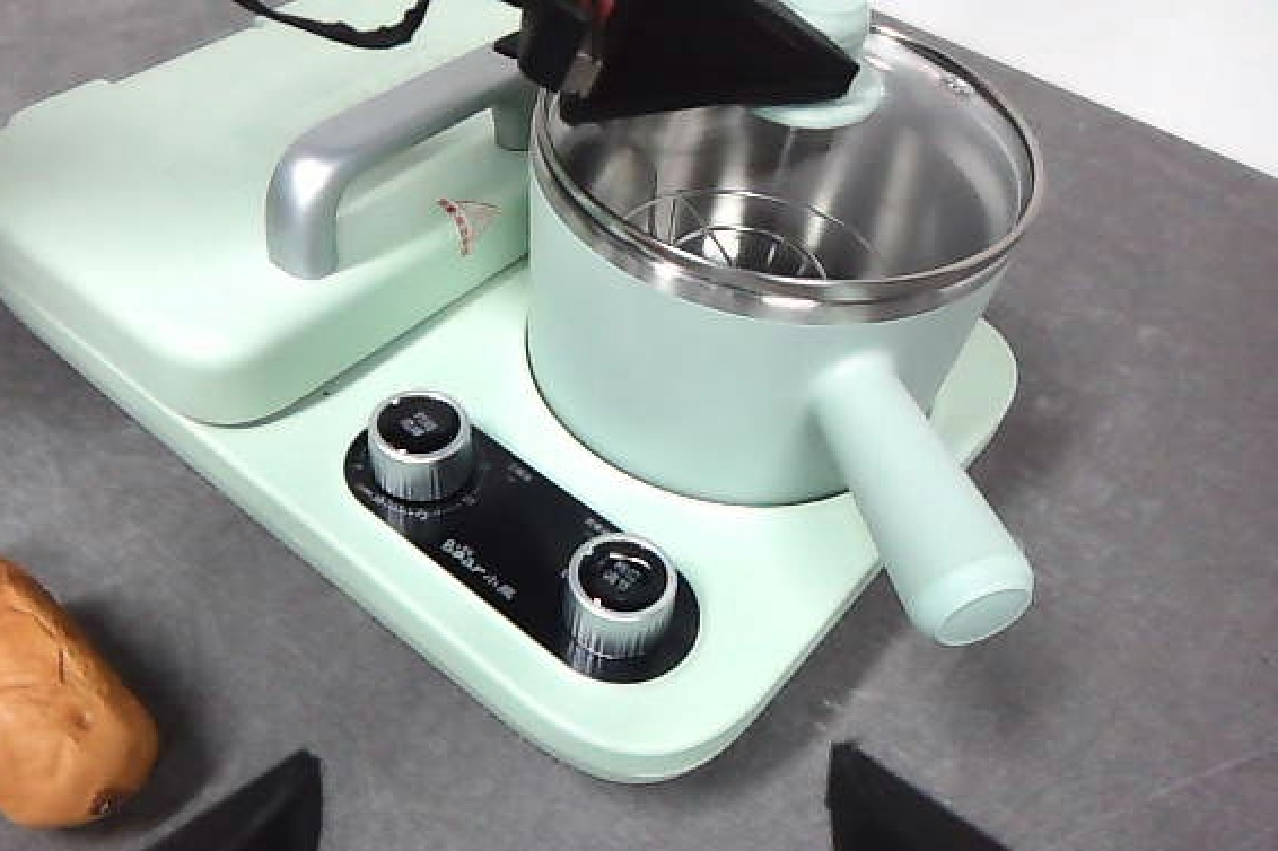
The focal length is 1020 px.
<question>What horizontal direction, left or right, takes the mint-green steamer pot at pixel (x=764, y=292) to the steel handle at pixel (x=312, y=179) in this picture? Answer in JSON.</question>
<answer>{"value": "left"}</answer>
<question>Say whether the steel handle at pixel (x=312, y=179) appears up or down from the potato in the image. Answer in JSON.</question>
<answer>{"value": "up"}</answer>
<question>Is the pot handle at pixel (x=958, y=574) narrow enough for the robot's fingers, which open to 0.04 m? Answer in JSON.</question>
<answer>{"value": true}</answer>
<question>On screen, must the mint-green steamer pot at pixel (x=764, y=292) move down or up to reach the pot handle at pixel (x=958, y=574)? Answer in JSON.</question>
<answer>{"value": "down"}</answer>
<question>If the pot handle at pixel (x=958, y=574) stays put, which way does the mint-green steamer pot at pixel (x=764, y=292) go to reach it, right or left? Answer in JSON.</question>
<answer>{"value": "right"}</answer>
<question>The potato doesn't move. Which way, right or left, does the steel handle at pixel (x=312, y=179) need to travel in the image to reach it? Answer in JSON.</question>
<answer>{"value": "left"}</answer>
